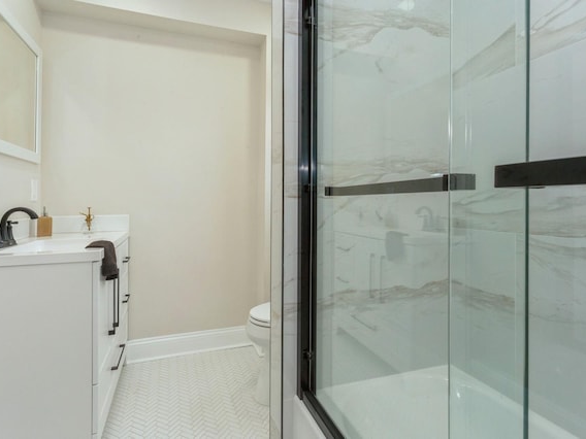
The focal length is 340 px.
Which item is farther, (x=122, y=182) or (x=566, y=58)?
(x=122, y=182)

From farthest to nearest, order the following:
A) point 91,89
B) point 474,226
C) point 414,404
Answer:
point 91,89
point 414,404
point 474,226

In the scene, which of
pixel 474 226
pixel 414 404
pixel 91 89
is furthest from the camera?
pixel 91 89

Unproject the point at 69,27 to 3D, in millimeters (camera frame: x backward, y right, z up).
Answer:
(-2314, -1495, 1288)

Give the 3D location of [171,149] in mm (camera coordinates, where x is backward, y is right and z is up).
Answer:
(-2563, -904, 520)

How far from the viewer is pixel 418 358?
3.46 ft

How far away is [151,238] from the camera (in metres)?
2.53

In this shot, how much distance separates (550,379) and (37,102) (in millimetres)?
2887

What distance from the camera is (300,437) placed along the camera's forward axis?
1.22 metres

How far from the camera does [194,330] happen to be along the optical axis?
264 cm

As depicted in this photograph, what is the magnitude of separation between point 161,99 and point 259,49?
88cm

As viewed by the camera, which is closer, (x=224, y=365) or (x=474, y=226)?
(x=474, y=226)

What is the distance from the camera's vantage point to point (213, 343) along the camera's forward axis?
2.66m

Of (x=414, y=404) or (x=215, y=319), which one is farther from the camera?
(x=215, y=319)

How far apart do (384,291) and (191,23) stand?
230 centimetres

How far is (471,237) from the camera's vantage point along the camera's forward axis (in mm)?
870

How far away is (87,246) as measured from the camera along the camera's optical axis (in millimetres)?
1545

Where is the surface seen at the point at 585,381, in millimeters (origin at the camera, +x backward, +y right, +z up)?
(-864, 756, -420)

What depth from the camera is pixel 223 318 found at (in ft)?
8.90

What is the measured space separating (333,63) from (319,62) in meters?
0.06

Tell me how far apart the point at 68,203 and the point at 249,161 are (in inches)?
50.7

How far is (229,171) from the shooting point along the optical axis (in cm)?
270

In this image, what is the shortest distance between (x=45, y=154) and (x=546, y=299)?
2.77 meters
